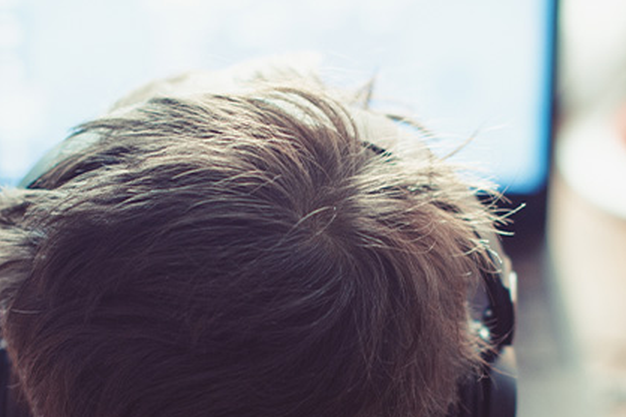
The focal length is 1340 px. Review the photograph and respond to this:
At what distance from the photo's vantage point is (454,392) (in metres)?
0.61

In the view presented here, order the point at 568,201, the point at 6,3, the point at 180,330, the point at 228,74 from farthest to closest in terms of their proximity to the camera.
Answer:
the point at 568,201, the point at 6,3, the point at 228,74, the point at 180,330

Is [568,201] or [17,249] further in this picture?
[568,201]

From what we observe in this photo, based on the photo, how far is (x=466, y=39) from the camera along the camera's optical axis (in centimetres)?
106

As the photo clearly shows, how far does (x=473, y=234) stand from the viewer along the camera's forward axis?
608 mm

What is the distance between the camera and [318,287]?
528 millimetres

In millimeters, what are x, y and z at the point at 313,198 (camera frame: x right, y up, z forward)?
(0, 4, 549)

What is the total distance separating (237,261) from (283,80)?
118mm

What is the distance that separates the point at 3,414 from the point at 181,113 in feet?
0.64

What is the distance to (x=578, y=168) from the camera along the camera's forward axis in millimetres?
1269

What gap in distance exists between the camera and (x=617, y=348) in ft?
3.46

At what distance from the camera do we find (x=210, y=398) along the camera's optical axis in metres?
0.53

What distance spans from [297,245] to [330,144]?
6 cm

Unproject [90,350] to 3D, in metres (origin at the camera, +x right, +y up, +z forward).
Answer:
(-0.09, -0.06, 0.55)

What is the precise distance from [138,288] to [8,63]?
552 mm

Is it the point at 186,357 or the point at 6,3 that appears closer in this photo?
the point at 186,357

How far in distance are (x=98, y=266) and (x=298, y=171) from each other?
9 cm

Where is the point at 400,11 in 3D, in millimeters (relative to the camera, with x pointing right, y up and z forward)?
(68, 151, 1048)

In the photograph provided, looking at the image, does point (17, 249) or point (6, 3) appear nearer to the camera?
point (17, 249)

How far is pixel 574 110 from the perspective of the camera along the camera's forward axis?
4.52ft

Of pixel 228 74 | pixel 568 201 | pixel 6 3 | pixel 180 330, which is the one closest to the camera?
pixel 180 330

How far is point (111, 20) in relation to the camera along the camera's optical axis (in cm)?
103

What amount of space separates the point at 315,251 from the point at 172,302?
0.06 metres
